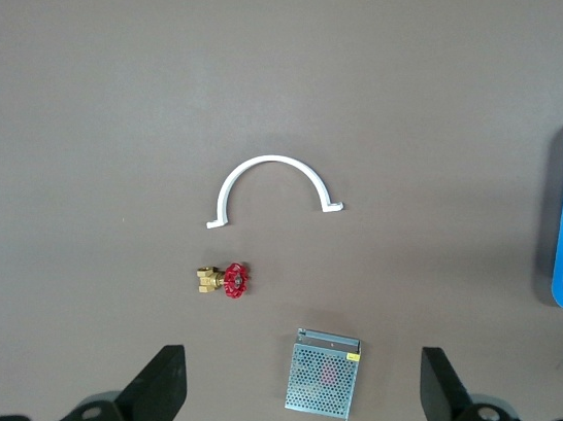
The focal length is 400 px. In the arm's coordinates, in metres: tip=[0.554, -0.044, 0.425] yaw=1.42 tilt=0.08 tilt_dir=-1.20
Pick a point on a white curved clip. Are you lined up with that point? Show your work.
White curved clip: at (328, 208)
Spot straight below the gripper: (341, 223)
Gap right in the image ≈ -0.017 m
Gap up in the image ≈ 0.025 m
Image right, in the arm's axes = (cos(yaw), sin(yaw)) = (cos(1.42), sin(1.42)) = (0.150, 0.989)
Image up, in the arm's axes = (-sin(yaw), cos(yaw)) = (-0.989, 0.150)
Move = gap right × image right + gap up × image up = -0.017 × (0.150, 0.989) + 0.025 × (-0.989, 0.150) = (-0.027, -0.013) m
New position = tip + move = (0.554, -0.044) + (-0.027, -0.013) = (0.527, -0.057) m
Distance to move = √((-0.027)² + (-0.013)²) = 0.030 m
Lined up (within 0.02 m)? 0.030 ≥ 0.02, so no
